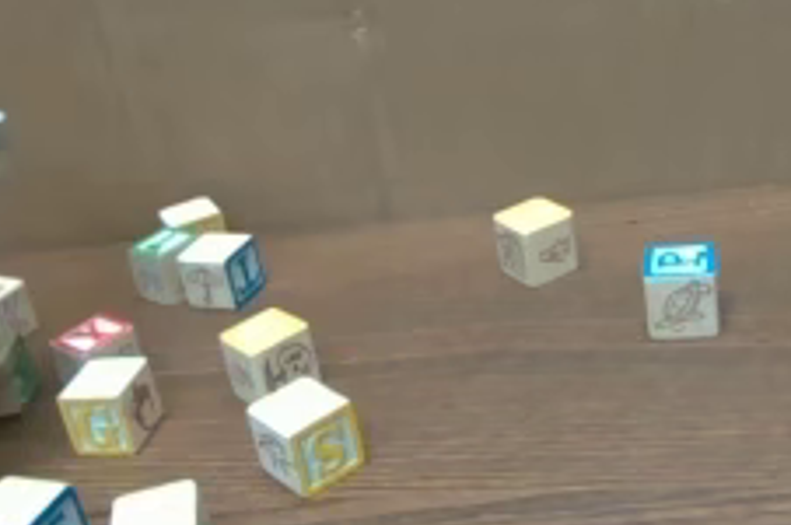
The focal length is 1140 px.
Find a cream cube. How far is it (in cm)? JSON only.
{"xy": [309, 435], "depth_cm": 42.5}
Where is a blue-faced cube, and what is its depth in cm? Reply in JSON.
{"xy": [680, 264], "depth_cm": 48.0}
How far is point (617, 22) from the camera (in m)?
0.588
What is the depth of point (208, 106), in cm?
65.7
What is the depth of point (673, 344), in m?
0.484
